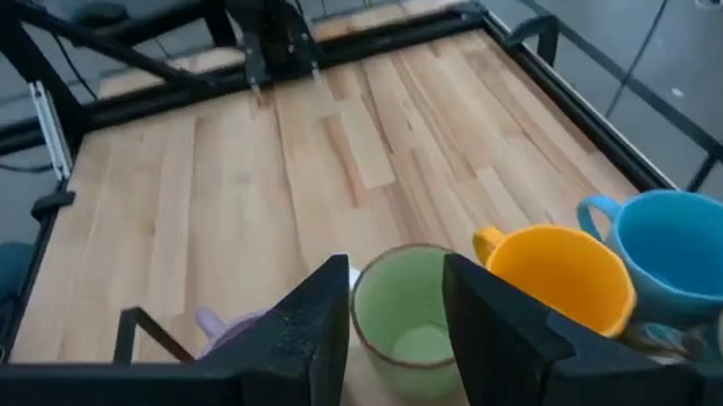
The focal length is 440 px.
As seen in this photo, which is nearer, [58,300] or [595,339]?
[595,339]

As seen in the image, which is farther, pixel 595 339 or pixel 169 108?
pixel 169 108

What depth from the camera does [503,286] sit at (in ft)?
0.284

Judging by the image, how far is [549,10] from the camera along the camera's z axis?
2.584 meters

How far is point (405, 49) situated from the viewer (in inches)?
30.92

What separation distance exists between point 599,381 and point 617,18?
2965 mm

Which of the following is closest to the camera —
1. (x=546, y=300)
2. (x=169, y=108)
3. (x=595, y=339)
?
(x=595, y=339)

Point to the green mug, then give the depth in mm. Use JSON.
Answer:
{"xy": [410, 321], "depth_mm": 370}

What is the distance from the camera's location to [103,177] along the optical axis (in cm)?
66.3

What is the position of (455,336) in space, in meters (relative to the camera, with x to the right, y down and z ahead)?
(0.021, 0.030, 0.097)

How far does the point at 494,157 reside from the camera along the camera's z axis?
56.9cm

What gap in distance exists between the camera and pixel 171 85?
78.0 cm

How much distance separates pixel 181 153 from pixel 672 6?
295.7 centimetres

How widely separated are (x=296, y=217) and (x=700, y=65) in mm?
2419

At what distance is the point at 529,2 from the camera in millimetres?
2454

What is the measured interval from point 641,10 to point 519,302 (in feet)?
10.049

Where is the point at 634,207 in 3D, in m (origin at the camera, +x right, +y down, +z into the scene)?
(0.199, 0.003, 0.318)

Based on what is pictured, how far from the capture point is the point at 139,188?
63.3 centimetres
